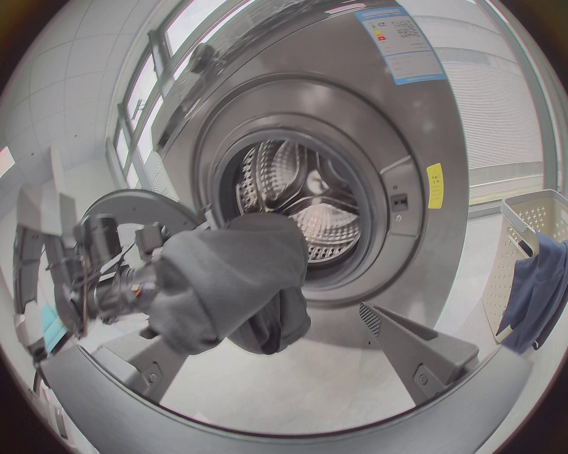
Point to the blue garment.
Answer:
[535,290]

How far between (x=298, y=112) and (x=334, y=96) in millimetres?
51

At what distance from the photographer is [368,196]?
7.27 inches

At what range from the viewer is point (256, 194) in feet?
2.037

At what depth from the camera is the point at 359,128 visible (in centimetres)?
15.1

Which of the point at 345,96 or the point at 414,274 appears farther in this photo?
the point at 414,274

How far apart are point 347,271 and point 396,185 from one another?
163mm

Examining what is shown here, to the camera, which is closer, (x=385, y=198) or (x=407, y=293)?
(x=385, y=198)

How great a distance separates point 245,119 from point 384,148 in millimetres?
200

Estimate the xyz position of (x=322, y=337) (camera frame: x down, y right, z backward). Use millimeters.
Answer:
(354, 121, -415)

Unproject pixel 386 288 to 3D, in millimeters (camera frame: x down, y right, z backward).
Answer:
(112, 183, -232)

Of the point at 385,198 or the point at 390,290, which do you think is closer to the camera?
the point at 385,198

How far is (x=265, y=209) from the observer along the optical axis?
2.126ft

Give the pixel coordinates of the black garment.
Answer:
(237, 278)

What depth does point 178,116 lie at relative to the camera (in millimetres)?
233

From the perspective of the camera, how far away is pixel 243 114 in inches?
7.90

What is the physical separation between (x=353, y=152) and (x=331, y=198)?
1.110 feet

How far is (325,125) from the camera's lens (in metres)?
0.168

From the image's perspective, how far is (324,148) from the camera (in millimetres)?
178
